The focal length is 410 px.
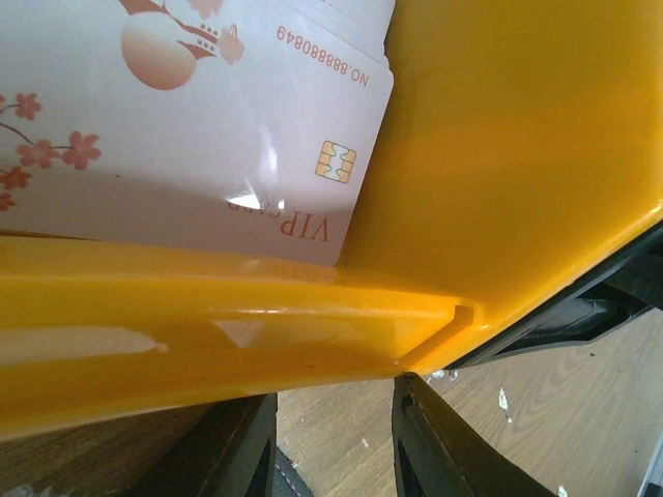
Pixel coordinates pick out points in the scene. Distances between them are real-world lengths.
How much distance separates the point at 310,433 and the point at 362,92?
96 mm

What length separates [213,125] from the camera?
81mm

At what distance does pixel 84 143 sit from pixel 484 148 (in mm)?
80

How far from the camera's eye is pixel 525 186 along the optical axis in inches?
3.30

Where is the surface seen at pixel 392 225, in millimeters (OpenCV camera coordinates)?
(16, -7, 104)

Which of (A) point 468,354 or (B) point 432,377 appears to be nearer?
(A) point 468,354

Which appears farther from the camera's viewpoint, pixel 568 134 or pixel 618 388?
pixel 618 388

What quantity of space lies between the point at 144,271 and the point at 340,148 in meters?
0.063

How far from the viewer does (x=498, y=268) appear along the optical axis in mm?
86

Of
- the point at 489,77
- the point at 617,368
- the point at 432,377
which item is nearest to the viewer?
the point at 489,77

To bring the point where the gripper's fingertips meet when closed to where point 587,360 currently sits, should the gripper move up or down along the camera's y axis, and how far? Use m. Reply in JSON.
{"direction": "down", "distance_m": 0.040}

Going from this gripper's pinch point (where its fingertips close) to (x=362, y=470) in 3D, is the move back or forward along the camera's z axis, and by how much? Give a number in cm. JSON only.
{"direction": "forward", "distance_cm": 3.9}

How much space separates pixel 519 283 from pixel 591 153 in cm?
2.8

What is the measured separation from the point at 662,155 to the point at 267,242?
0.080 meters

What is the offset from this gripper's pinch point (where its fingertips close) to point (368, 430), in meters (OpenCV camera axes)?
(0.012, 0.025, 0.040)

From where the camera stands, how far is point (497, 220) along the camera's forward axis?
0.287 ft

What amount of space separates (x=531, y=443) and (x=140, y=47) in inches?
9.83

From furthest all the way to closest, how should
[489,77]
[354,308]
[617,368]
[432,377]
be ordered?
[617,368] → [432,377] → [489,77] → [354,308]

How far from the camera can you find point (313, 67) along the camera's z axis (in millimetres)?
92

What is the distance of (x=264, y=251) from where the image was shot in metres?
0.097

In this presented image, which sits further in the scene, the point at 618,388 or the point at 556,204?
the point at 618,388

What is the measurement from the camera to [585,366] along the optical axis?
0.273 meters

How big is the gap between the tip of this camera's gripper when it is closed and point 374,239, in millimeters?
41

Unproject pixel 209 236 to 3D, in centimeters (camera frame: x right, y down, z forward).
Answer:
(-2.6, -0.4, 8.8)

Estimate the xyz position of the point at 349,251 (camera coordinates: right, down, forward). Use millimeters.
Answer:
(5, 0, 111)

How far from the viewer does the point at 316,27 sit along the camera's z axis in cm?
9.0

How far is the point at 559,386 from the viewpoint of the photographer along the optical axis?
0.801 ft
